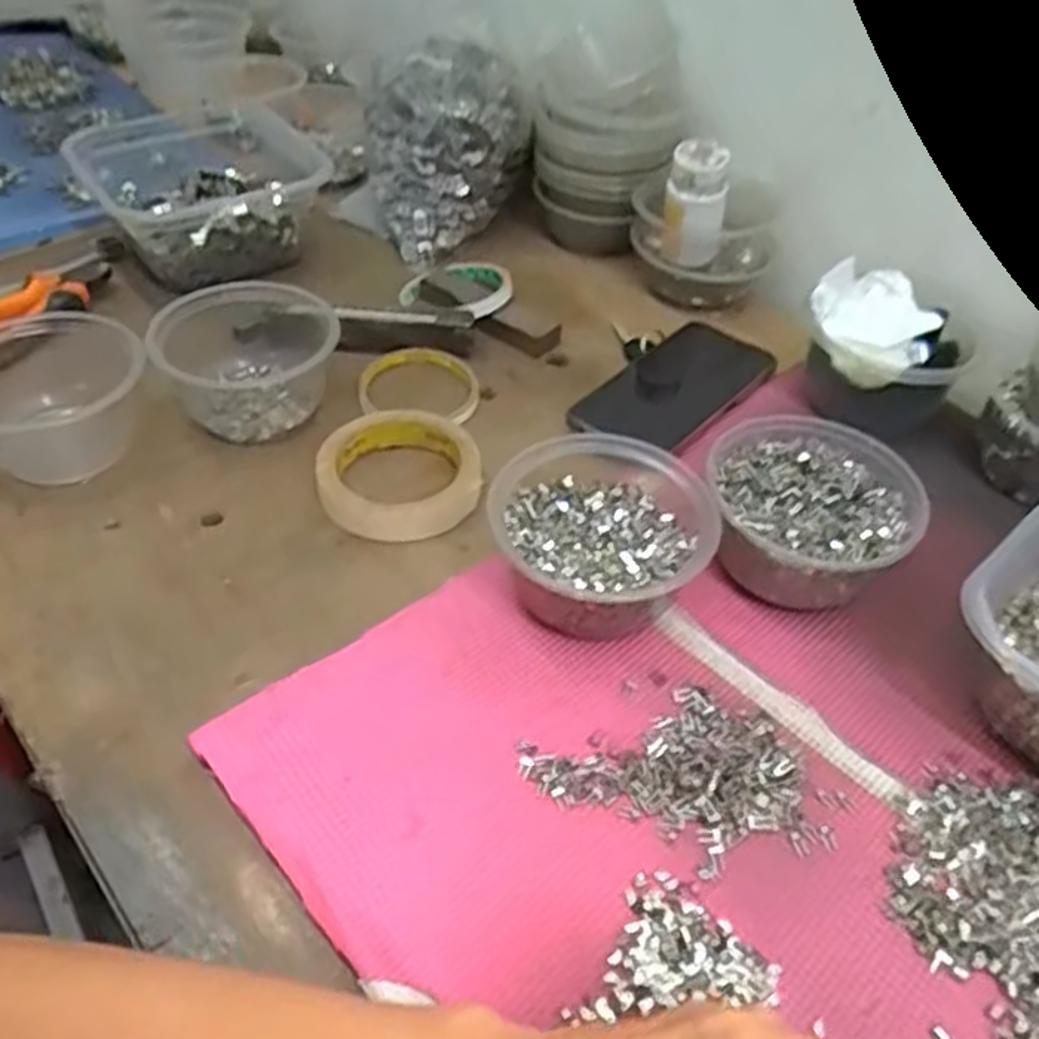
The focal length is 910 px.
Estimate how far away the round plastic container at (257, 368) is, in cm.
61.0
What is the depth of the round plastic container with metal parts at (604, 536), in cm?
48.9
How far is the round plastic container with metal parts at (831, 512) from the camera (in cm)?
51.0
